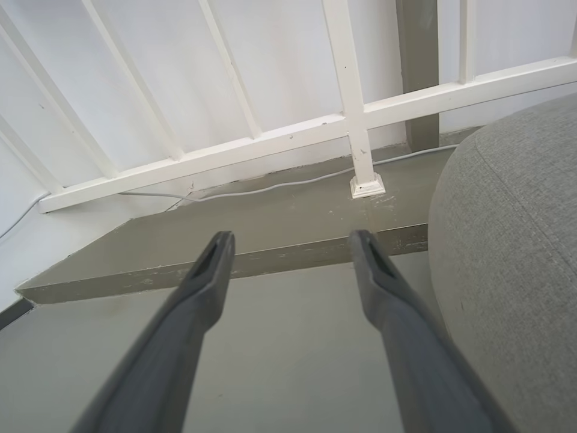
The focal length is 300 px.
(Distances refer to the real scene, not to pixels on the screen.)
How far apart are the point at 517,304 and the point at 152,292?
0.732 meters

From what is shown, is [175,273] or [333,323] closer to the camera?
[333,323]

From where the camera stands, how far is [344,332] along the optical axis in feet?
1.626

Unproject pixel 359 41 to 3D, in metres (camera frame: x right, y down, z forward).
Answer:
(0.169, -0.418, 0.701)

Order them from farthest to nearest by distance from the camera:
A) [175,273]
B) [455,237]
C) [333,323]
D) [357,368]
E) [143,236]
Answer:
[143,236], [175,273], [333,323], [357,368], [455,237]

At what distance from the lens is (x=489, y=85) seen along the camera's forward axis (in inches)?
19.71

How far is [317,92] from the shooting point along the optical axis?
777 millimetres

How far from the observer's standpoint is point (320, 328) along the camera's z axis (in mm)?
514

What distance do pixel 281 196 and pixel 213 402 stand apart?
465 mm

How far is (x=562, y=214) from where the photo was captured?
0.180 metres

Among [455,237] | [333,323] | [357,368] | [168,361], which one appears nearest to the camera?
[168,361]

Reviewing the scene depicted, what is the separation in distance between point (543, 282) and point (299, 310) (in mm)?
427

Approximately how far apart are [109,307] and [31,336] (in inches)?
9.37

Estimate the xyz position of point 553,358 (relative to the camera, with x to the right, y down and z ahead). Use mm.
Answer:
(143, 77, 156)

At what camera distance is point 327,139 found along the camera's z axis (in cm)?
58.8

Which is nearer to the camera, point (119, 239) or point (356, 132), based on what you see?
point (356, 132)

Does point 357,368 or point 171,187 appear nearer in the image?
point 357,368

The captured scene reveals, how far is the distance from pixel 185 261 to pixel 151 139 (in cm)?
43.5

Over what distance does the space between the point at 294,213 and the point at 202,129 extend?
0.405 metres

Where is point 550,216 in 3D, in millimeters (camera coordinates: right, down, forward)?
(166, 0, 185)

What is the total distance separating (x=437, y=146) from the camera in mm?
734

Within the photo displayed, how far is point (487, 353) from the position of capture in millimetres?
221

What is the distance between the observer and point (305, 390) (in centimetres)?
44.3
